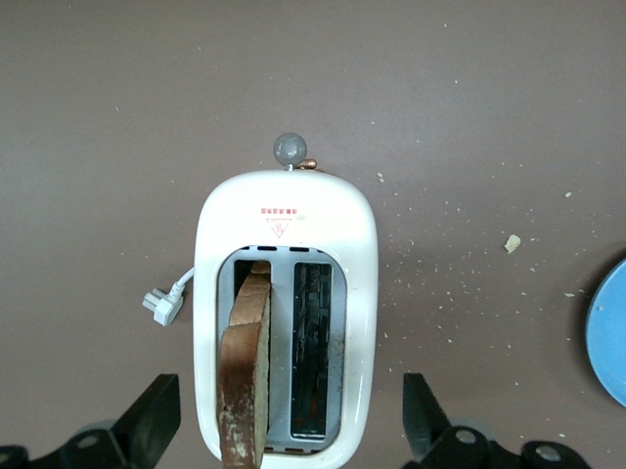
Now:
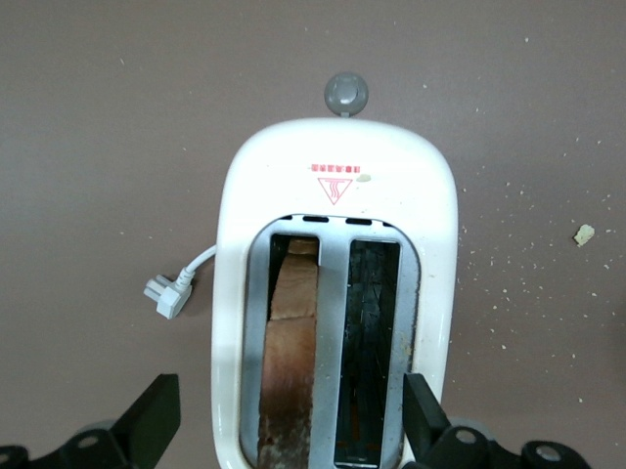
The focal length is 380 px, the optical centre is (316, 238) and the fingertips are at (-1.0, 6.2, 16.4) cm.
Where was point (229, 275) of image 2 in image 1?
[203, 292]
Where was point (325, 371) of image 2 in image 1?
[280, 363]
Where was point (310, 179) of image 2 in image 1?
[260, 219]
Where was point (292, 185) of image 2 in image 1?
[248, 224]
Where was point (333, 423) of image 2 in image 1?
[288, 403]
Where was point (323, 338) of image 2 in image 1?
[277, 338]
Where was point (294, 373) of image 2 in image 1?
[240, 362]
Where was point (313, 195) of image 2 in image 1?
[263, 231]
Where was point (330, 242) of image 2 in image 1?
[278, 265]
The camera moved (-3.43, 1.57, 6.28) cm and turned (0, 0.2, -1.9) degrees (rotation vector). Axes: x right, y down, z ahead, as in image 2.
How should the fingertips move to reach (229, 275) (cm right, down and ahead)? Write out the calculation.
In image 1: (203, 292)
Lens distortion: small
With the camera's turn undone = (203, 292) rotated by (0, -0.2, 1.9) degrees = (200, 288)
Parallax in x = 200 - 229 = -29 px
Pixels from centre = 200 - 316 = -116 px
Depth = (focal length * move right - pixels from centre * move ahead) / parallax = (380 * (-3.43) - (-116) * 6.28) / (-29) = (-1303.4 - (-728.48)) / (-29) = -574.92 / (-29) = 19.8 cm
Right of the camera = (x - centre x) * depth / focal length = (229 - 316) * 19.8 / 380 = -4.5 cm
Down from the camera = (y - centre y) * depth / focal length = (275 - 238) * 19.8 / 380 = 1.9 cm
From the fingertips = (right, down, depth) - fingertips = (-4.5, 1.9, 19.8) - (-1.0, 6.2, 16.4) = (-3.5, -4.3, 3.4) cm
Between the fingers? no
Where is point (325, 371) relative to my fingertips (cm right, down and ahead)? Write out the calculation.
In image 1: (280, 363)
Lens distortion: small
With the camera's turn undone = (280, 363) rotated by (0, -0.2, 1.9) degrees = (275, 362)
Parallax in x = 275 - 325 = -50 px
Pixels from centre = 275 - 316 = -41 px
Depth = (focal length * move right - pixels from centre * move ahead) / parallax = (380 * (-3.43) - (-41) * 6.28) / (-50) = (-1303.4 - (-257.48)) / (-50) = -1045.92 / (-50) = 20.9 cm
Right of the camera = (x - centre x) * depth / focal length = (325 - 316) * 20.9 / 380 = 0.5 cm
Down from the camera = (y - centre y) * depth / focal length = (371 - 238) * 20.9 / 380 = 7.3 cm
From the fingertips = (right, down, depth) - fingertips = (0.5, 7.3, 20.9) - (-1.0, 6.2, 16.4) = (1.5, 1.1, 4.5) cm
Between the fingers? no
